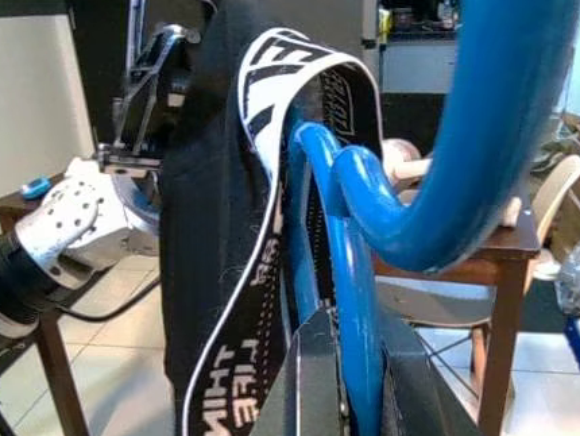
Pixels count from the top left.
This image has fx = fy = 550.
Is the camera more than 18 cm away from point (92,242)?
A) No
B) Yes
B)
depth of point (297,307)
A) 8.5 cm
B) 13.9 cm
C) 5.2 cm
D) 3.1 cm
B)
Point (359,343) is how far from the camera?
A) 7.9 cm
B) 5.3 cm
A)
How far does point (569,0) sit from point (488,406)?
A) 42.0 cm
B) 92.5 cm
B)
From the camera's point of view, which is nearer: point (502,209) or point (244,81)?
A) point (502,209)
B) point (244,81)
A)
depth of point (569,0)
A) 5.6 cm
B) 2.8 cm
A)
